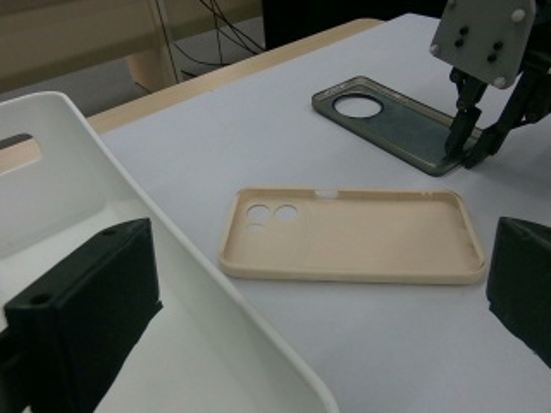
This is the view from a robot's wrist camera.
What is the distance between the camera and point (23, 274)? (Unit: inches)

About 10.1 inches from the camera.

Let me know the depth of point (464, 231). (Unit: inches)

I'd say 10.0 inches.

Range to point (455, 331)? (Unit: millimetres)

About 199 millimetres.

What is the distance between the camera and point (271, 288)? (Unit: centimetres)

Its depth is about 23.1 centimetres.

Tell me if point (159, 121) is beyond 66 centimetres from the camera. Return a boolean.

False

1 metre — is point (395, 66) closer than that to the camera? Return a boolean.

True

